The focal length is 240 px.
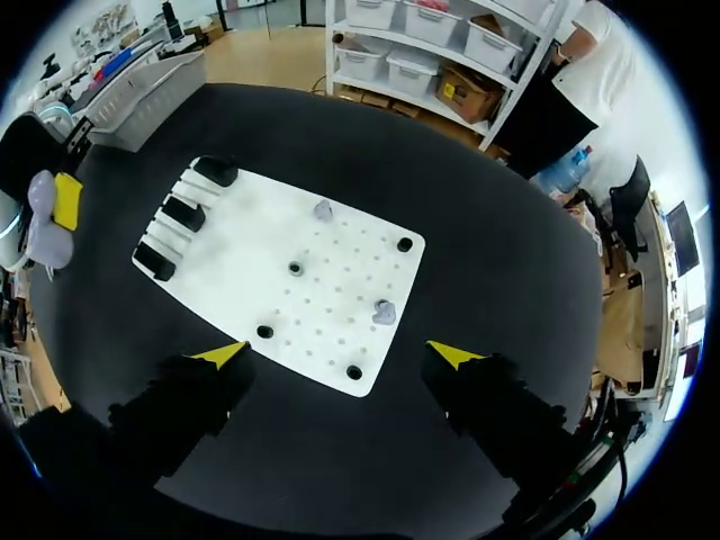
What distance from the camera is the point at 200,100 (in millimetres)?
303

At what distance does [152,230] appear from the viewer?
0.211 metres

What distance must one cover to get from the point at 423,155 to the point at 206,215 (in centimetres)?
26.2

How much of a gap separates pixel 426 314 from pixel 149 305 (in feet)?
0.945

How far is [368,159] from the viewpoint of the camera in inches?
10.13

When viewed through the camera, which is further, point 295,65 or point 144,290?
point 295,65

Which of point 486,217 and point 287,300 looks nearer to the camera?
point 287,300

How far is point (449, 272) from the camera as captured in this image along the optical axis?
0.715 feet

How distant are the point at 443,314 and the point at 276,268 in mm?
159

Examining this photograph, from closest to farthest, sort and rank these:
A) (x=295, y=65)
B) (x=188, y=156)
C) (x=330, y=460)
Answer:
(x=330, y=460), (x=188, y=156), (x=295, y=65)

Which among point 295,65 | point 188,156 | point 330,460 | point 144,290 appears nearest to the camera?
point 330,460

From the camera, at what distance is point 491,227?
23.8 centimetres

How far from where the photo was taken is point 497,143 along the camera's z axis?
1.329 m

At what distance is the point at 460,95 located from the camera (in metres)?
1.043

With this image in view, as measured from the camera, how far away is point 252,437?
0.161 m

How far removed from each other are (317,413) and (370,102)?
66.75 inches

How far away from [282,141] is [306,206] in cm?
11.2

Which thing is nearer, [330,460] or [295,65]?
[330,460]

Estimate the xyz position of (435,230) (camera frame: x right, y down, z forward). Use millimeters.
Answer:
(92, -33, 232)

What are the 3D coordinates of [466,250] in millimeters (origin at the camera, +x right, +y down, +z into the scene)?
(126, -13, 227)

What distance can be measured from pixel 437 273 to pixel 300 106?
0.293m

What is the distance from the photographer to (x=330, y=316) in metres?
0.195

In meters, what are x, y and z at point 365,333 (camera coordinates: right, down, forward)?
(0.016, 0.059, 0.192)
